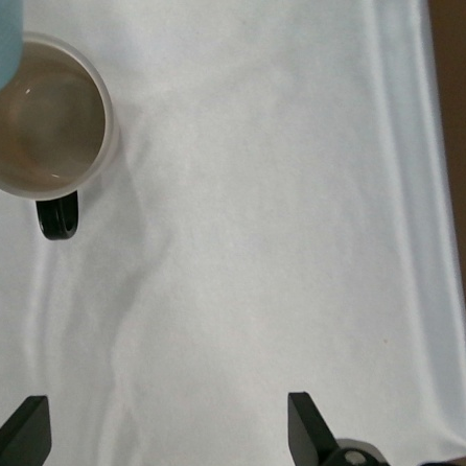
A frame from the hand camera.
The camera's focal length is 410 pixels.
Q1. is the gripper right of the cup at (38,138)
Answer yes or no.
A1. Yes

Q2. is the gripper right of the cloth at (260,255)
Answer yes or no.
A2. No

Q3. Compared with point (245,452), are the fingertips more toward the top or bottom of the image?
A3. Top

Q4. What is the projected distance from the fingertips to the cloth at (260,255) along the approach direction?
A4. 19.5 cm

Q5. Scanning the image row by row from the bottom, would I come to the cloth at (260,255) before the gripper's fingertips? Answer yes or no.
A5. No

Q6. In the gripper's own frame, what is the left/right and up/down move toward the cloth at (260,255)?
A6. 6.8 cm right and 3.5 cm up

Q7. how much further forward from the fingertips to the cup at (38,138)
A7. 16.7 cm

